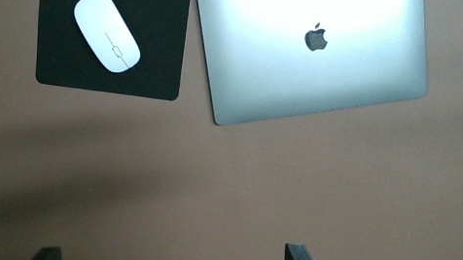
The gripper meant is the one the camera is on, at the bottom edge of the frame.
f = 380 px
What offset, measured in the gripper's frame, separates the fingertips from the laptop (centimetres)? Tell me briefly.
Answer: Roughly 16.4 centimeters right, 13.6 centimeters up and 36.6 centimeters forward.
